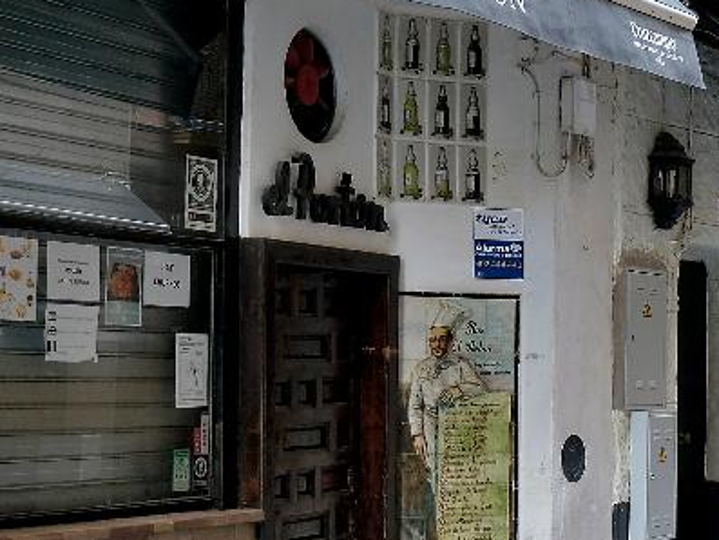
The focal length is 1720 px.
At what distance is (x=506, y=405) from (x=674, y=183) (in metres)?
1.83

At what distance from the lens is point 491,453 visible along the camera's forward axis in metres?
8.73

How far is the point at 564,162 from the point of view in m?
8.95

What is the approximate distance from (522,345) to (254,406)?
5.76ft

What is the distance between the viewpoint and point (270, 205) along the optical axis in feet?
25.4

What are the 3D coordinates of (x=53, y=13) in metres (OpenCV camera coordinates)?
(-1.19, -1.01, 6.99)

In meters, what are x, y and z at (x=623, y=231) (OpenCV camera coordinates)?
(1.48, -0.22, 9.51)

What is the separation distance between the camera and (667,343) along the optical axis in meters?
9.73

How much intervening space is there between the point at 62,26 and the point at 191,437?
1.84 m

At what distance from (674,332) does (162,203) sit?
12.0 ft

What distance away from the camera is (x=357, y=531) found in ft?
27.9

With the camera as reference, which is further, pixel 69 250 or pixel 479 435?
pixel 479 435

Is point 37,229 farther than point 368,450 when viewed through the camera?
No

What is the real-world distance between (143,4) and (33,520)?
2193 millimetres

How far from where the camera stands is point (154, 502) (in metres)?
7.38

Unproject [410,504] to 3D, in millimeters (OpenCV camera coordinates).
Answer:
(257, 1174, 8597)

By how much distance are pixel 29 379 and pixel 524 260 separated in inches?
114

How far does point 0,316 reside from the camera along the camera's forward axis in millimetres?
6751

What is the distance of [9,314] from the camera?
6.79m

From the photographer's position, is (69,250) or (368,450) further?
(368,450)

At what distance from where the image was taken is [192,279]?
757 centimetres
